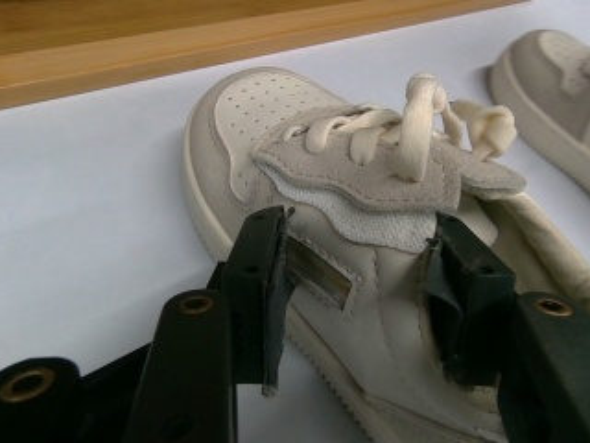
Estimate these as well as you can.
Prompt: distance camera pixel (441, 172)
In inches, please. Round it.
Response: 4 in

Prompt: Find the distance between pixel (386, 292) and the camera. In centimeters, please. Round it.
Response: 9 cm

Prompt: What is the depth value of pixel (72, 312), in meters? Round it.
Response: 0.13 m

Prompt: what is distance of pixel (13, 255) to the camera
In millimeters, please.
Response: 135 mm

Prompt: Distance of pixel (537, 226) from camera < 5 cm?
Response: no

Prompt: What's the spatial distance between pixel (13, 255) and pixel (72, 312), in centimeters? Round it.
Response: 3 cm

